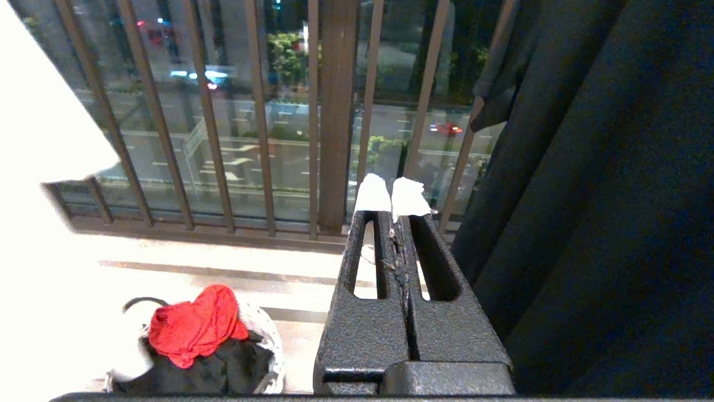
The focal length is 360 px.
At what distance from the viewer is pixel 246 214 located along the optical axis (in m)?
1.168

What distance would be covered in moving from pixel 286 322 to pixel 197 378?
1.424ft

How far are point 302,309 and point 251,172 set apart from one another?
0.491 m

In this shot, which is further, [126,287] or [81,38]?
[126,287]

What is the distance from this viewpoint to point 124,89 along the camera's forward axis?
905mm

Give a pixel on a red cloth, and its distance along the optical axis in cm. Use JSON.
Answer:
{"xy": [195, 323], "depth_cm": 83.7}

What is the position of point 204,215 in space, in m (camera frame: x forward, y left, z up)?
(1.178, 0.514, -0.043)

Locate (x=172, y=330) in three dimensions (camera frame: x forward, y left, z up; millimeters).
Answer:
(826, 436, -298)

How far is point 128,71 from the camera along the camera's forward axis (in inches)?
34.40

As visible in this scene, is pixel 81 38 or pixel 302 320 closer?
pixel 81 38

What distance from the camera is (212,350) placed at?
2.724 feet

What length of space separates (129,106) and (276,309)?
0.748 meters

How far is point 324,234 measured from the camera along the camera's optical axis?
116.5cm

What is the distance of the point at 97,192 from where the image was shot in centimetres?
114.9

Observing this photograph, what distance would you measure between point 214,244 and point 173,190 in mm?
216

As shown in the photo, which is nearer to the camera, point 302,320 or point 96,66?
point 96,66

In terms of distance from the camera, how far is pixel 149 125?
3.213 ft

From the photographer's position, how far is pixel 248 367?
0.798m
